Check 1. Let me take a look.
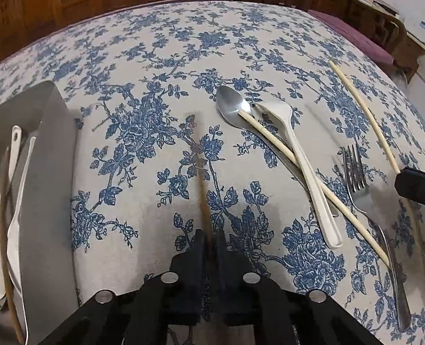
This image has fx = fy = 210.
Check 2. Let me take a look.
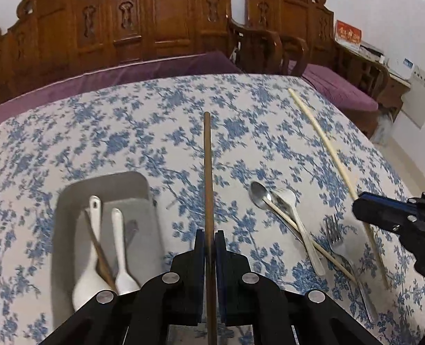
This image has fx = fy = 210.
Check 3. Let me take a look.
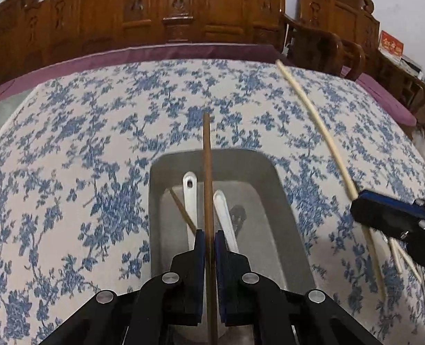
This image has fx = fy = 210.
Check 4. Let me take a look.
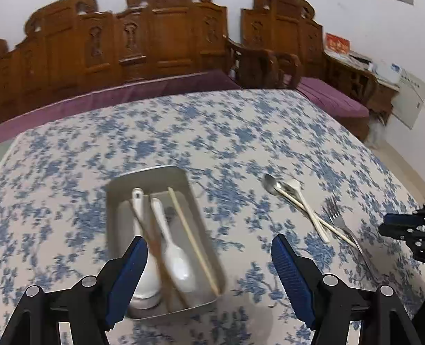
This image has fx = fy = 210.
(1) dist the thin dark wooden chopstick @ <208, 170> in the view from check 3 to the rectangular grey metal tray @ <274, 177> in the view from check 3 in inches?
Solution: 3.4 in.
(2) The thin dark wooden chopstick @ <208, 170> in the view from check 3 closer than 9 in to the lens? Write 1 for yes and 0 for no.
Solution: 1
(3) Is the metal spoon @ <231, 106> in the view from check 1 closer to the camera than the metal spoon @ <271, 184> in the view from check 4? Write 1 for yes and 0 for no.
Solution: 1
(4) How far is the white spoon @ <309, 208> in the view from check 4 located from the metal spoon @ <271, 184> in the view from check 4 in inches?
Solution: 3.1 in.
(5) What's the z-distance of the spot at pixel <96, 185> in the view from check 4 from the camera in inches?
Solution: 14.0 in.
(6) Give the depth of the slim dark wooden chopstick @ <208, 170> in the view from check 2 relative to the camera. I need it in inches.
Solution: 6.1 in.
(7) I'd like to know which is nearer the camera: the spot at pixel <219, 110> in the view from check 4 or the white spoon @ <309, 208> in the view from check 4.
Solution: The white spoon @ <309, 208> in the view from check 4.
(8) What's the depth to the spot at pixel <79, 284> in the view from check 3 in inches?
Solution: 6.3 in.
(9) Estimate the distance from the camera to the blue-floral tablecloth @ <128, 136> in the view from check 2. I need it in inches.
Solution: 15.1 in.
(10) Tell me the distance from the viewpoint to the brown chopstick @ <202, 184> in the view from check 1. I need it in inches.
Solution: 5.9 in.
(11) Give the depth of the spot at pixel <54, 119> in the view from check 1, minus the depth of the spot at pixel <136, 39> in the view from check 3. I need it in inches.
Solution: -32.1 in.
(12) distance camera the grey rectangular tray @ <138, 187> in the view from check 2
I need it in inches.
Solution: 10.5 in.
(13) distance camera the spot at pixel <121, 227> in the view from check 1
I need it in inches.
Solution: 5.1 in.
